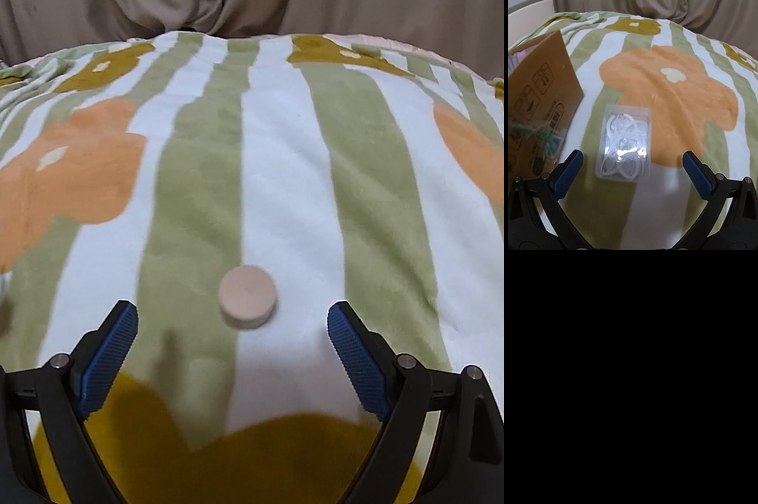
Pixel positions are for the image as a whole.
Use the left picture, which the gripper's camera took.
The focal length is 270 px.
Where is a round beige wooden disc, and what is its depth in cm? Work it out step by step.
Position in the image: (248, 297)
Endpoints: (218, 297), (277, 297)
Size in the image = 277 − 218 = 59 px
Real size ≈ 3.3 cm
Depth = focal length × real size / size in the image = 270 × 3.3 / 59 = 15.1 cm
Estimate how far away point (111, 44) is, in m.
0.60
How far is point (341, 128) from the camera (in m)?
0.20
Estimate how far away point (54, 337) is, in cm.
15.1
